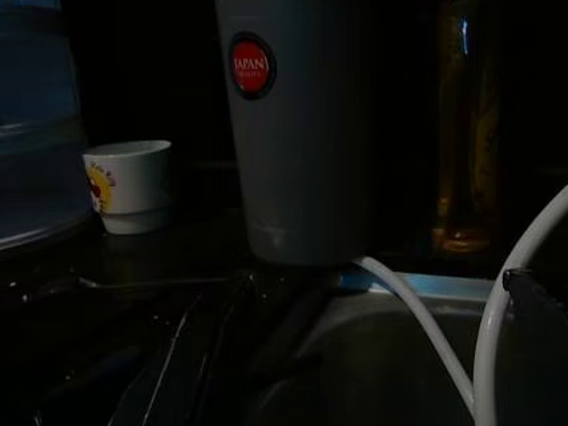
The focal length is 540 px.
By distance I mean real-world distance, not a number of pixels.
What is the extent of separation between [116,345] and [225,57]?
22.2cm

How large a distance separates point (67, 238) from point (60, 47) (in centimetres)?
19.5

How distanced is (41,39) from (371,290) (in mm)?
401

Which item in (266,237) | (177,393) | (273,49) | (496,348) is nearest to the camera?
(177,393)

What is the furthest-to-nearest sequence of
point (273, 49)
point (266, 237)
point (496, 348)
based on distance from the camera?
point (266, 237) → point (273, 49) → point (496, 348)

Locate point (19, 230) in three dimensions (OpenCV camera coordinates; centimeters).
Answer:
(-24.2, 1.6, 52.3)

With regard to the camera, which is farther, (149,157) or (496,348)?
(149,157)

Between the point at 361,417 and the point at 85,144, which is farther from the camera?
the point at 85,144

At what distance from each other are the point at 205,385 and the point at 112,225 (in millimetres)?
503

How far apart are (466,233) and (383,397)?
0.148m

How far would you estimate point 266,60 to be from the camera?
38.7 centimetres

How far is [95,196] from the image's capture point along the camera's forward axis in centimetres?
54.6

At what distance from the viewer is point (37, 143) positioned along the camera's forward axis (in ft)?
1.724

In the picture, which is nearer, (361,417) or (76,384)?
(76,384)

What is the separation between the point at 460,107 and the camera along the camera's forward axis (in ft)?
1.317

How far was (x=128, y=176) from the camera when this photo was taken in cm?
53.0

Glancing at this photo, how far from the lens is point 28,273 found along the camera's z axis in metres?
0.475

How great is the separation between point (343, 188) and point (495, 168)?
12.2 cm

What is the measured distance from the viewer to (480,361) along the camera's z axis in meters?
0.268

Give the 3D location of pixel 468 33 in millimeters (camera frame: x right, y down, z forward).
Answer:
(135, -132, 384)

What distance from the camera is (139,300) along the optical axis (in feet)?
1.315

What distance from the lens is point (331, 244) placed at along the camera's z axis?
0.428 m

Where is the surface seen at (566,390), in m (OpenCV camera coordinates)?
(0.043, 0.027, 0.079)
